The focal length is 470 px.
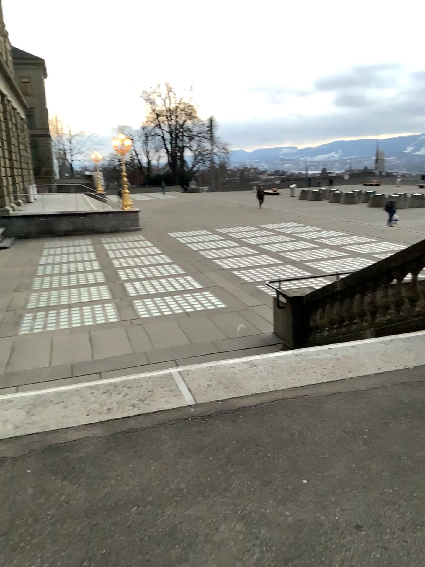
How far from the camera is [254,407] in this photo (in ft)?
9.99

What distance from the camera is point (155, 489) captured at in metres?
2.30

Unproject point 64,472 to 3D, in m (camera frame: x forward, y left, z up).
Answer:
(2.46, 0.77, -1.02)

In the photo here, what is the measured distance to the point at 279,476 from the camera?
237 centimetres

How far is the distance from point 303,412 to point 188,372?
3.42 ft

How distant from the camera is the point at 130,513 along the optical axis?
2.13m

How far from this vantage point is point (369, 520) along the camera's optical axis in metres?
2.06

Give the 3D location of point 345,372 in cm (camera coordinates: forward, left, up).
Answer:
(353, -100, -71)

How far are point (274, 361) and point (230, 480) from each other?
1.53m

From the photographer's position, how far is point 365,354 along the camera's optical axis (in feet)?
12.6

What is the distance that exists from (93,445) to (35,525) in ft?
2.09

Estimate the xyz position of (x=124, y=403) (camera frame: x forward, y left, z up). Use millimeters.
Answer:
(3166, 591, -848)

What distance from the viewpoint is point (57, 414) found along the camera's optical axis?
3043 mm

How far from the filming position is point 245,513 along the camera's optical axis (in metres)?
2.12

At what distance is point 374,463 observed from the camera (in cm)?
245

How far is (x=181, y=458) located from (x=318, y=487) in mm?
731
